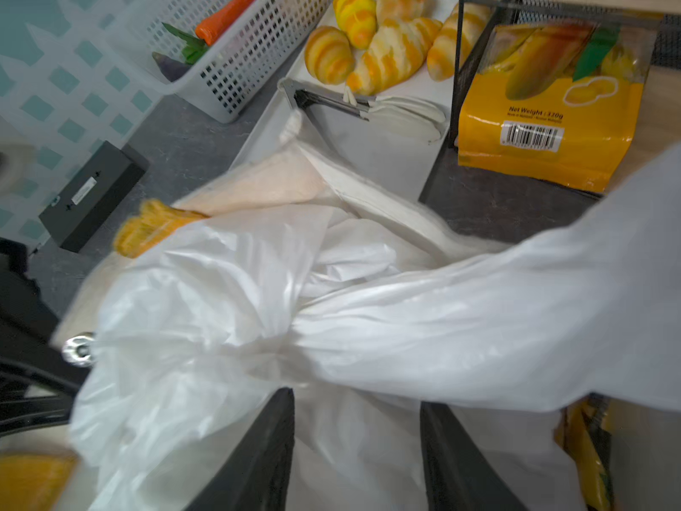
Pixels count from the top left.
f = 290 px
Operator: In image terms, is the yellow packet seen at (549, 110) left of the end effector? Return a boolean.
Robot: False
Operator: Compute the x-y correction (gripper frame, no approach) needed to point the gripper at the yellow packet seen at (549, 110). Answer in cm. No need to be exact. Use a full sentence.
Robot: Aligning the claw with the yellow packet seen at (549, 110) in the tool frame takes 17 cm to the right and 7 cm up.
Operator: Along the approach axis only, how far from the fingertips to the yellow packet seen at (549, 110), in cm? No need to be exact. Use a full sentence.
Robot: The forward distance from the fingertips along the gripper's pointing direction to the yellow packet seen at (549, 110) is 20 cm.
